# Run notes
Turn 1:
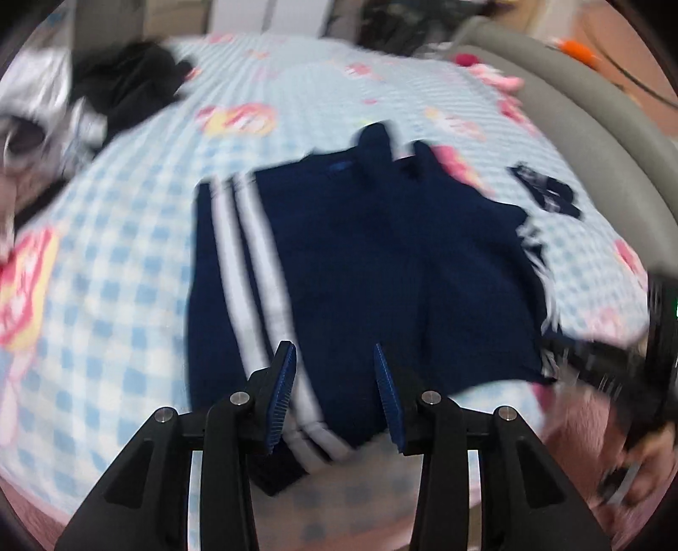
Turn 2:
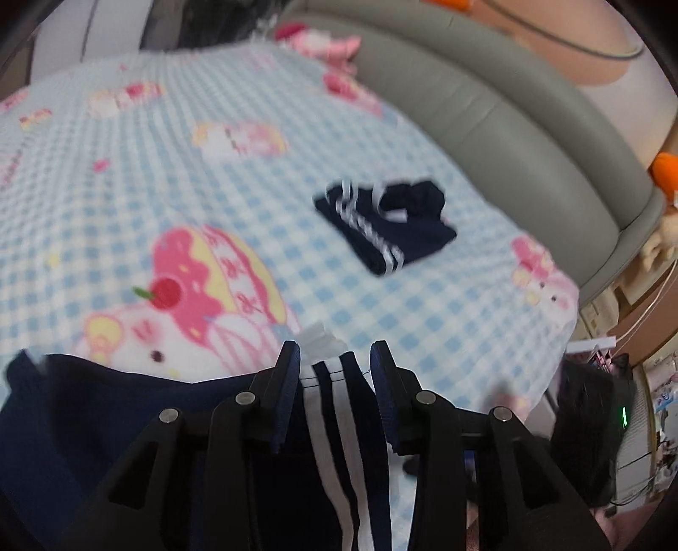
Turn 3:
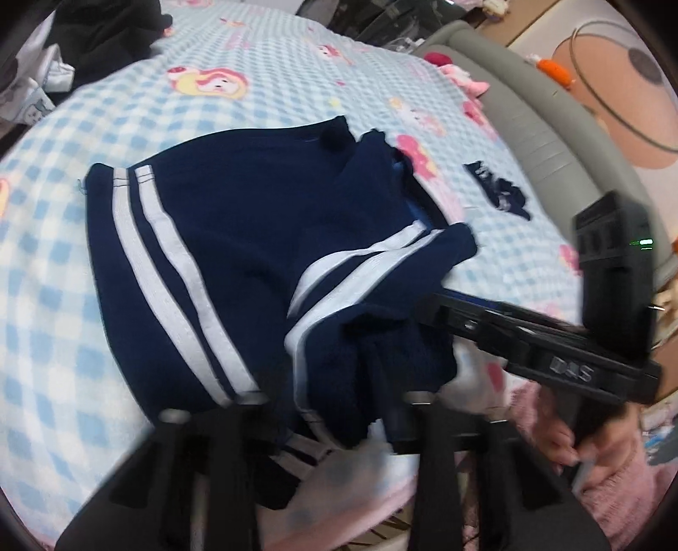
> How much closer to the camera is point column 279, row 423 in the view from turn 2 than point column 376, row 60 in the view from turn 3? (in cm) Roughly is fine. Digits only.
59
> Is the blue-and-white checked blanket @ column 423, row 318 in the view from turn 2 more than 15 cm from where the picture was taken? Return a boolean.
True
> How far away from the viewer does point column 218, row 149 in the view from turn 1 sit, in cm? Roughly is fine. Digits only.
21
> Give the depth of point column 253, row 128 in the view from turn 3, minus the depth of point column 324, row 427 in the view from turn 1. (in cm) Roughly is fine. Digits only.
10
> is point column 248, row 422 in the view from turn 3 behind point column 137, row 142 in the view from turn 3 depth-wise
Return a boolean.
False
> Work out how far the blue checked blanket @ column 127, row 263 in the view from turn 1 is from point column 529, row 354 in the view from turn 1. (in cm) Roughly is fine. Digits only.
29
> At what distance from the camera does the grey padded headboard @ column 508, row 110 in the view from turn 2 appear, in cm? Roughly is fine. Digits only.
44
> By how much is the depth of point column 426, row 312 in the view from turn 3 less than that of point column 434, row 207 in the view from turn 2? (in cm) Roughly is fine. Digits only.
23
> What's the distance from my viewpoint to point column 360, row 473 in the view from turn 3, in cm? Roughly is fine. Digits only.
12
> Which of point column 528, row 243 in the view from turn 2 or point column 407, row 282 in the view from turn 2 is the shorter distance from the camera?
point column 407, row 282 in the view from turn 2
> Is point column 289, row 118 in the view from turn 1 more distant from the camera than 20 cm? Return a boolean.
True
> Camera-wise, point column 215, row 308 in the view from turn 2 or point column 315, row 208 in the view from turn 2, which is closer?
point column 215, row 308 in the view from turn 2
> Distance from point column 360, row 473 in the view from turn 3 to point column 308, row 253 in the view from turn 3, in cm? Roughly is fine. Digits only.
14
